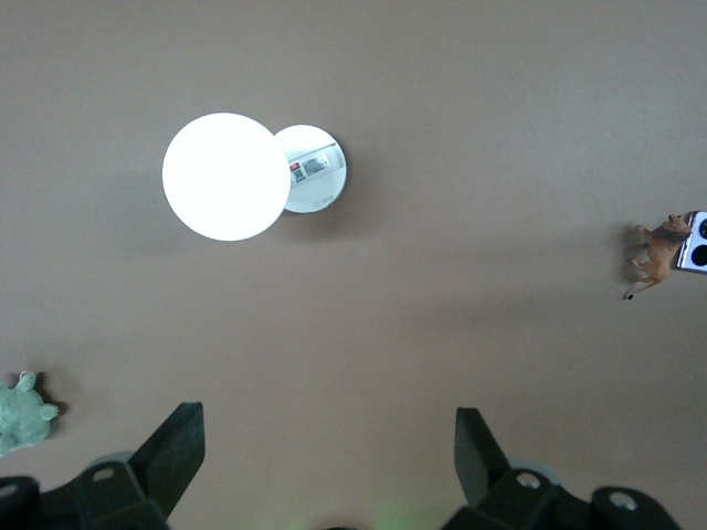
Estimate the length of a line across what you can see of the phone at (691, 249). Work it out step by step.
Physical span: about 8.5 cm
Endpoints: (691, 212), (691, 271)
Span in the image = 271 - 212 = 59 px
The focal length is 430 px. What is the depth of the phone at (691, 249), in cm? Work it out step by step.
Depth = focal length * physical span / span in the image = 430 * 8.5 / 59 = 61.9 cm
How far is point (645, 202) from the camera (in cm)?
62.1
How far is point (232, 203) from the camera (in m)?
0.40
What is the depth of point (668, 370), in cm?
66.1
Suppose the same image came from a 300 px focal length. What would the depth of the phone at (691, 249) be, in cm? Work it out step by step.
Depth = focal length * physical span / span in the image = 300 * 8.5 / 59 = 43.2 cm
